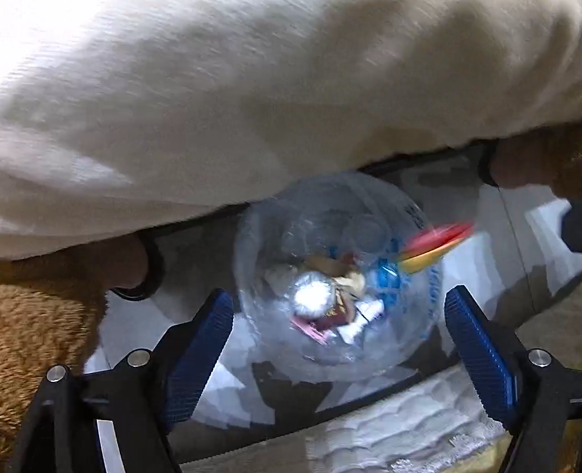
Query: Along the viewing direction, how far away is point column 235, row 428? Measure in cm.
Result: Depth: 46.3 cm.
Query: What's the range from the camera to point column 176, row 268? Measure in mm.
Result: Roughly 485 mm.
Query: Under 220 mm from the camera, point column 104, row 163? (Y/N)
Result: Y
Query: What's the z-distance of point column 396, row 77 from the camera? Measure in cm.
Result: Looks like 9.6 cm.
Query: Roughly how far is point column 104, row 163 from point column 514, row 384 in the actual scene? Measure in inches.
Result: It comes to 5.5 in.
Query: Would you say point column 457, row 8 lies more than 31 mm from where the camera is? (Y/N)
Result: Y
